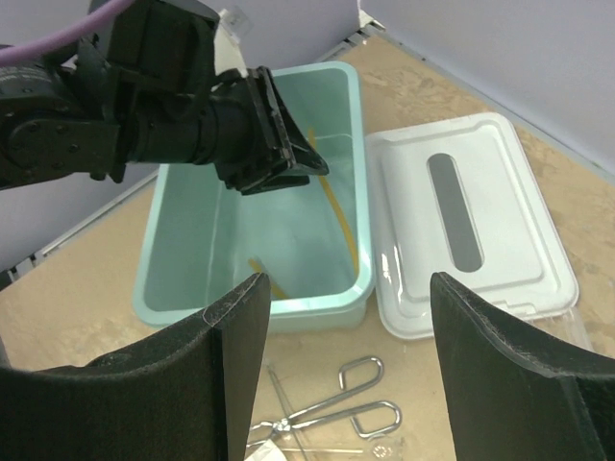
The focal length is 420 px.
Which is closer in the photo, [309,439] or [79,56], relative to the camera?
[79,56]

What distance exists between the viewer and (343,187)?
556mm

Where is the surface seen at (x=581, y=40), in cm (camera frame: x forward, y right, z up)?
(41.6, 29.3, 20.4)

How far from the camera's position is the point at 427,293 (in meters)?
0.45

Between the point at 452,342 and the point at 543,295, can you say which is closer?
the point at 452,342

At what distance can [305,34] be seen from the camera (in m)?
0.70

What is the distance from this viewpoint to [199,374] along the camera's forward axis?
8.4 cm

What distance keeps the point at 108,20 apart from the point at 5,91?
6.6 cm

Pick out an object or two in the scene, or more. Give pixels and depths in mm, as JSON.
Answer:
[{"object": "tubing", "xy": [346, 228], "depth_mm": 518}, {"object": "white lid", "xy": [504, 192], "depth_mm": 485}]

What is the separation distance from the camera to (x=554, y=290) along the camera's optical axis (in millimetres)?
418

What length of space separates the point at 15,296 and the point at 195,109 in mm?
472

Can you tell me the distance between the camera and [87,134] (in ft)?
0.86

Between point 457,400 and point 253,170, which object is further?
point 253,170

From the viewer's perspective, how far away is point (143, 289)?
38.1 cm

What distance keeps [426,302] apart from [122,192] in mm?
497

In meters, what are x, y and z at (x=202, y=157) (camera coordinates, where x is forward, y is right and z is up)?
(0.343, -0.082, 0.057)

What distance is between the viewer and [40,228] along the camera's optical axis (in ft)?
2.16

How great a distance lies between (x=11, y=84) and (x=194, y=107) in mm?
100
